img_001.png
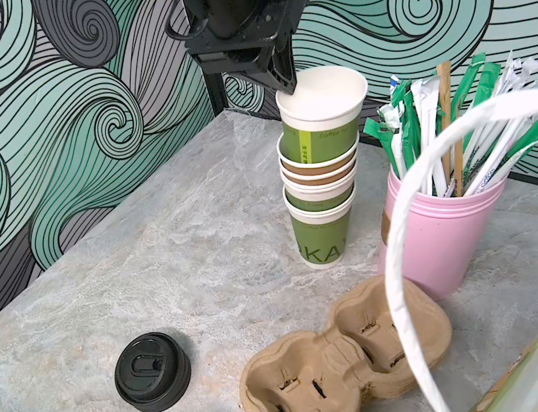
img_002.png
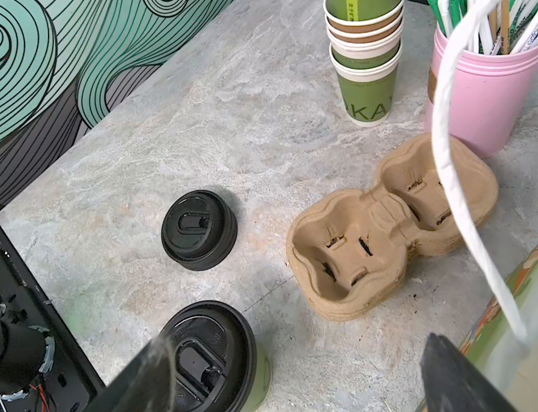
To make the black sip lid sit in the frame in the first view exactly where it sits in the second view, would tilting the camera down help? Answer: yes
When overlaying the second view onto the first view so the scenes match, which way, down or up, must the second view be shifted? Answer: down
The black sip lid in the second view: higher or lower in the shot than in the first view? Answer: higher
